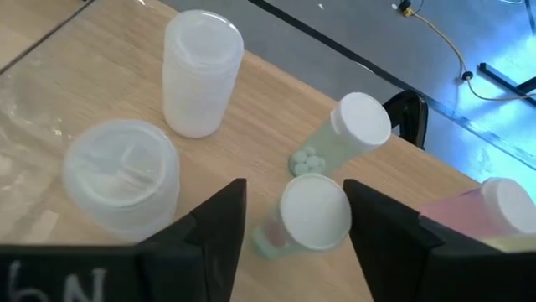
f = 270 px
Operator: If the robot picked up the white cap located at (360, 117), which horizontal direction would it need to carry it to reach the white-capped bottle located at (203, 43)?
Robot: left
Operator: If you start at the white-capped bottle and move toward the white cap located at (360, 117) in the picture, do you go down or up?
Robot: down
